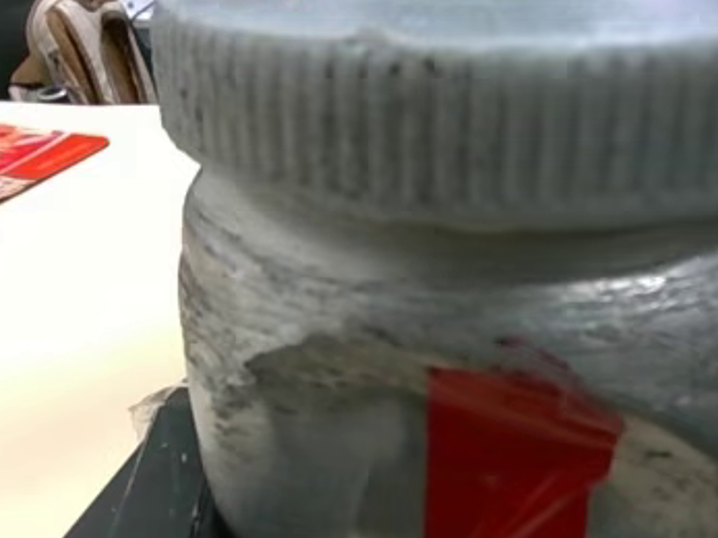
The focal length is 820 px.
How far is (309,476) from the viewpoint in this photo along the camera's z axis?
0.189 feet

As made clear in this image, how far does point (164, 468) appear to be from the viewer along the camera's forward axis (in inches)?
2.75

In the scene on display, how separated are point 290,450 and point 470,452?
0.013 meters

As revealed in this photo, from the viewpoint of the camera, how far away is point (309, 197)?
52 millimetres

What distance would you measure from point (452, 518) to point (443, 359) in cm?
1.2

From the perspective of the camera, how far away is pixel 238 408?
5.9 cm

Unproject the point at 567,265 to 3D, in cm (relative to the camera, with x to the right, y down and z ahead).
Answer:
(1.3, 0.0, 5.2)

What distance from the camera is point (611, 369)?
0.172 feet

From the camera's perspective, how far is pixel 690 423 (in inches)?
2.10

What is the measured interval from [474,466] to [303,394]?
1.3 centimetres

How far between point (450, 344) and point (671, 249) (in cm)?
1.6

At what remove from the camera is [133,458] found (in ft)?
0.237

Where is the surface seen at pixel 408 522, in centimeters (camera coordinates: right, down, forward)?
(0.3, 1.8, 5.6)

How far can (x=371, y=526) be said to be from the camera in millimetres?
57

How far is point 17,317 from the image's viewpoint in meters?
0.430

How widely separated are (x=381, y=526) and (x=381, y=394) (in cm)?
1.0

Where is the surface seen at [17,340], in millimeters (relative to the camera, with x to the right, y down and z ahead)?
(-172, 36, 411)
